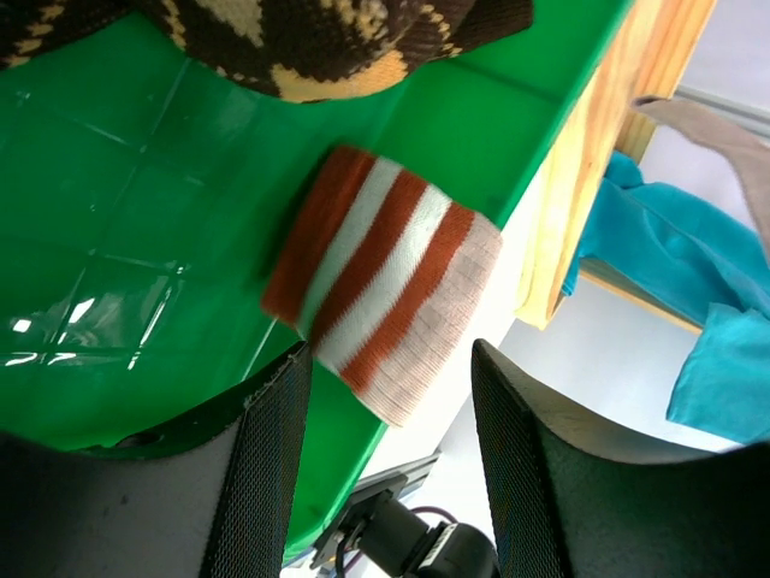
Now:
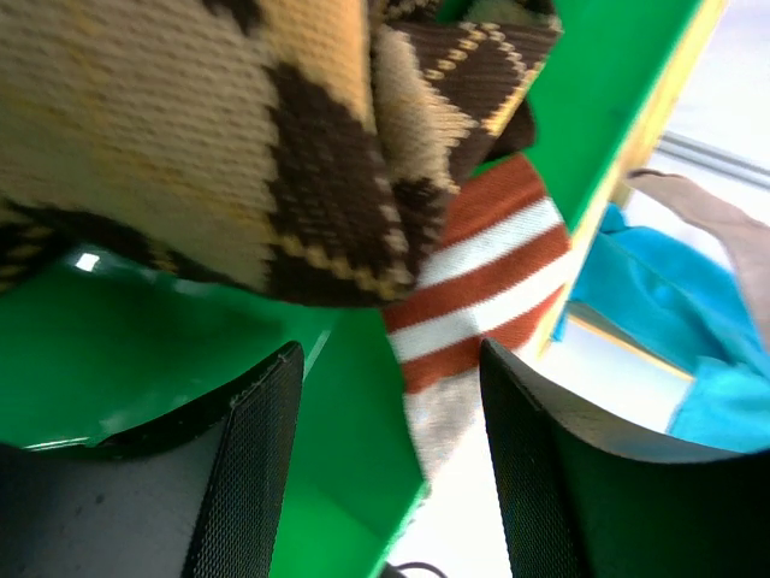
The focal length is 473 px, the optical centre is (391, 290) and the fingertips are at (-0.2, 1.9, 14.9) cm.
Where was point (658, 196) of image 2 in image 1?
[667, 120]
